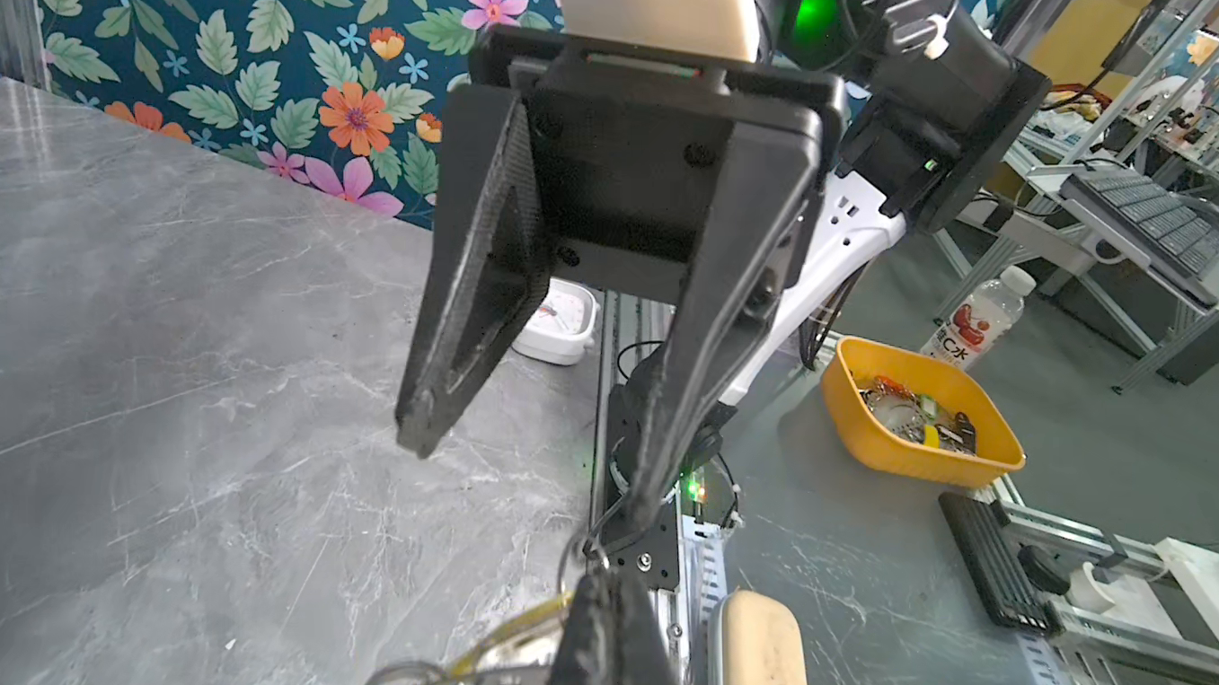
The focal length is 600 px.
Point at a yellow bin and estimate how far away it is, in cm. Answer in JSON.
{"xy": [893, 457], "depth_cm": 69.5}
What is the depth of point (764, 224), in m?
0.134
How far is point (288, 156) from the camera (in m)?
0.768
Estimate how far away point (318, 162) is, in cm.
77.3
